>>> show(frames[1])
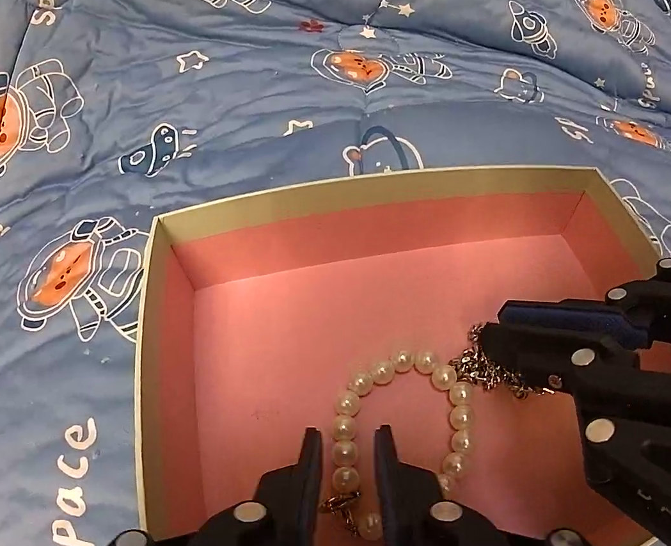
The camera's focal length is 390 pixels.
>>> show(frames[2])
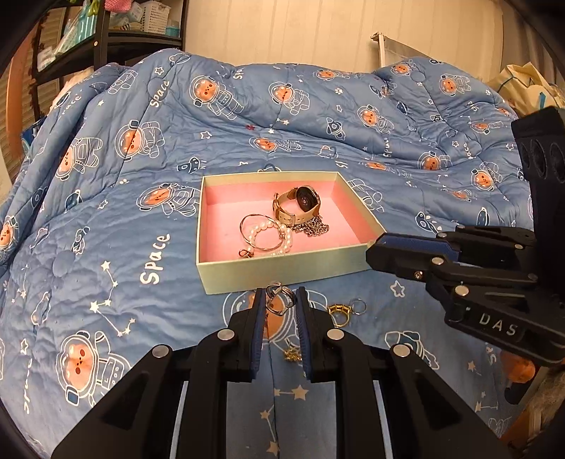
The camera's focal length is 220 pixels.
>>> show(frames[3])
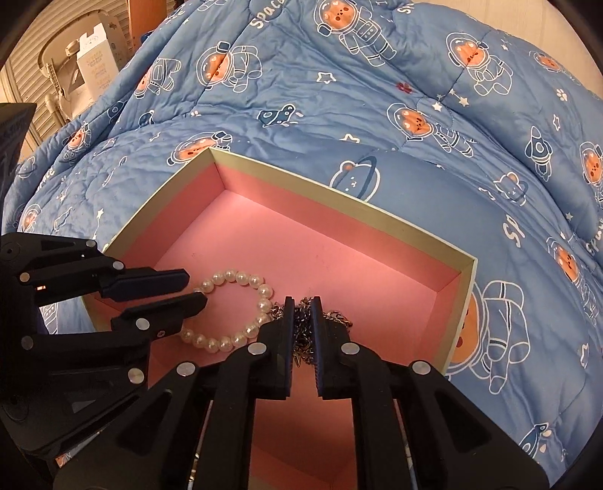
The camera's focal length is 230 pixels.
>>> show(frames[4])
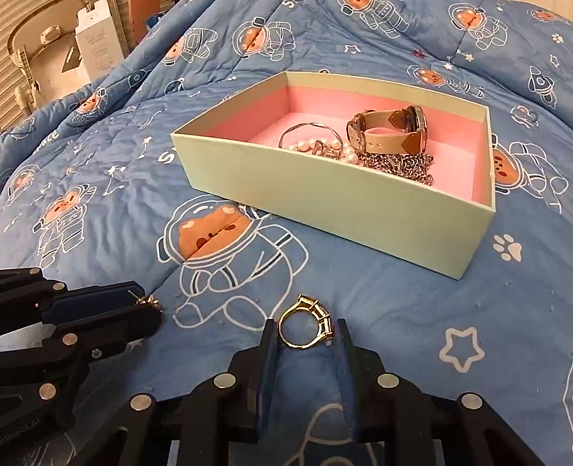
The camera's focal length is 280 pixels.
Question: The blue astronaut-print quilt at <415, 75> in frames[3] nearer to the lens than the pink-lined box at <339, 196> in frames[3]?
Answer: Nope

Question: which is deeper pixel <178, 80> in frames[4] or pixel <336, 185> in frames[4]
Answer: I think pixel <178, 80> in frames[4].

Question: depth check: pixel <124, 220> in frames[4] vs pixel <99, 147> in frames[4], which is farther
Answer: My answer is pixel <99, 147> in frames[4].

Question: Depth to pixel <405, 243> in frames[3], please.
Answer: Estimated at 123 mm.

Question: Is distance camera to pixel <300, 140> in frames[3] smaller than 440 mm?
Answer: Yep

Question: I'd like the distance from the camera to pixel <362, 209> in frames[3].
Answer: Estimated at 124 mm.

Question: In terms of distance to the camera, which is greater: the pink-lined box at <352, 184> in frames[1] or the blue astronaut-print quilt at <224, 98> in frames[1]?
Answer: That would be the blue astronaut-print quilt.

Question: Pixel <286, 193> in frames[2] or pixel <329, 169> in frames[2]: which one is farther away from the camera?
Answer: Pixel <329, 169> in frames[2] is further.

